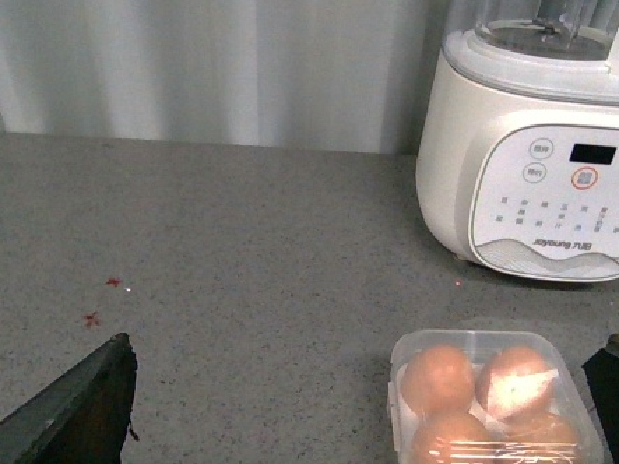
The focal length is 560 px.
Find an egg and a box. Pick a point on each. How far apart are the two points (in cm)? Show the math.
Egg: pixel (439, 376), depth ≈ 32.1 cm
Box: pixel (523, 445), depth ≈ 27.9 cm
Gap in the image plane ≈ 4.1 cm
Depth gap = 32.1 − 27.9 = 4.2 cm
Total distance = √(gap in the image plane² + depth gap²) = √(4.1² + 4.2²) = 5.9 cm
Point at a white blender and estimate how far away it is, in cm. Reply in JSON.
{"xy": [562, 123], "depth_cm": 39.3}
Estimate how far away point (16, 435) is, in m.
0.071
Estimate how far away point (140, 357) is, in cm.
39.3
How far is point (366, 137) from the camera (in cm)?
70.1
